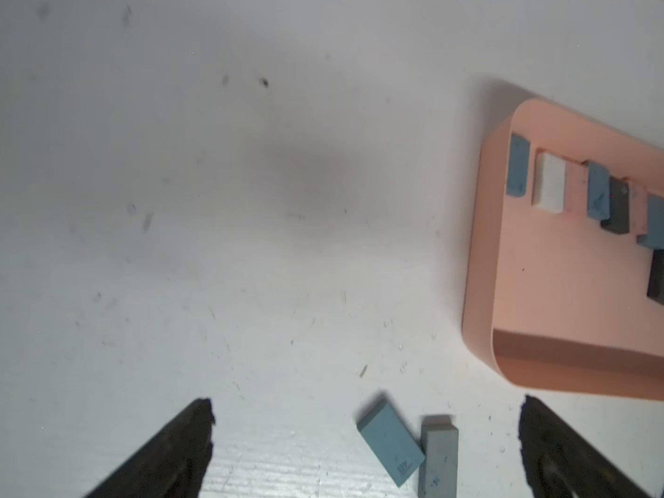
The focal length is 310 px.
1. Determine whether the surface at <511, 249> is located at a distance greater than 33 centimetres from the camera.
no
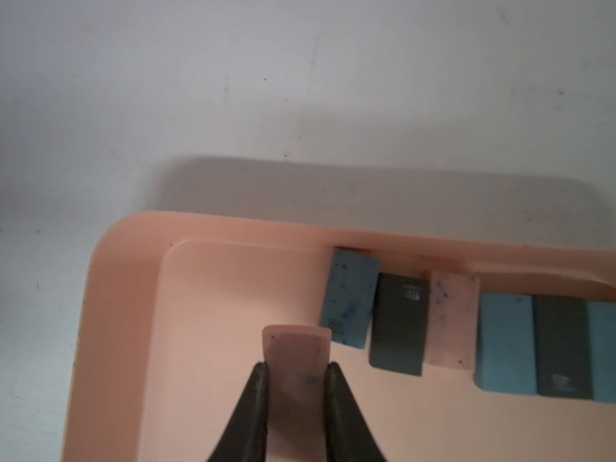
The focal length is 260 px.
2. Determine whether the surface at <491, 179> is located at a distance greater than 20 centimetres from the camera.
no
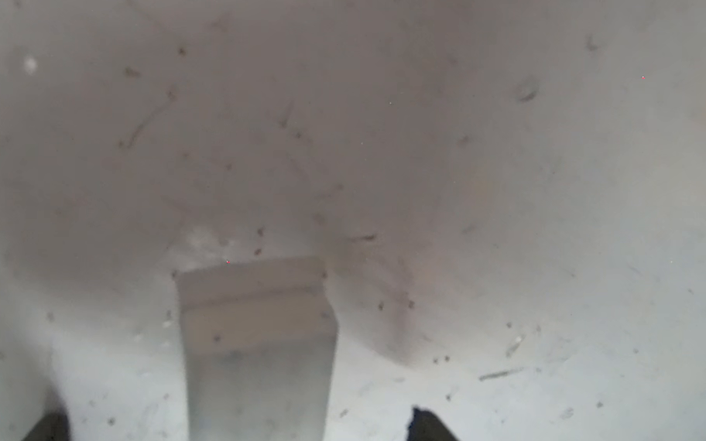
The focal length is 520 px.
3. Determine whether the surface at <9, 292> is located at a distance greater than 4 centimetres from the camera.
yes
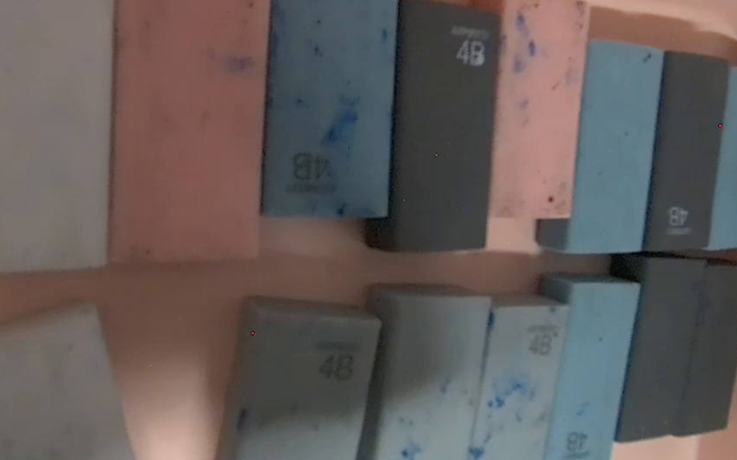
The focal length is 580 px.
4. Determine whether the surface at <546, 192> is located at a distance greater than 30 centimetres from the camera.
no
